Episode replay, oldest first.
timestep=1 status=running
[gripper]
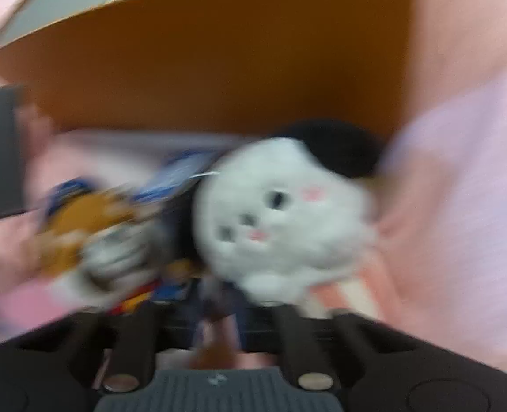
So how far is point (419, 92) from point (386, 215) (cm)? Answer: ~7.5 cm
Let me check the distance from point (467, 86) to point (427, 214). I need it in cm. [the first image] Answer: The distance is about 7.0 cm.
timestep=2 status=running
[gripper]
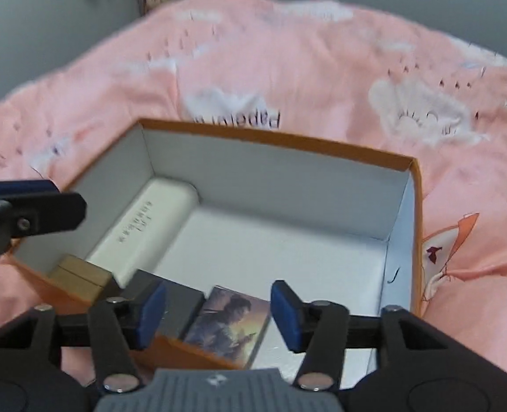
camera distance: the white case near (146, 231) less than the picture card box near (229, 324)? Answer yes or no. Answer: No
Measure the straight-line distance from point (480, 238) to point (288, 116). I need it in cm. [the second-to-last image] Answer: My estimate is 13.4 cm.
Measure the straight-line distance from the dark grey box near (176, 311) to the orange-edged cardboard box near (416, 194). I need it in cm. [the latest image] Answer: I'd say 22.1 cm.
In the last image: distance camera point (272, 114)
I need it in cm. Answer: About 43.4 cm from the camera.
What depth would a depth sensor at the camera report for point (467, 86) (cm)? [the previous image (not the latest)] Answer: I'd estimate 13.5 cm.
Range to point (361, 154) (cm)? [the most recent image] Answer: Approximately 28.7 cm.
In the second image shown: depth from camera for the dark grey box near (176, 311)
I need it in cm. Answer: I'd say 26.6 cm.
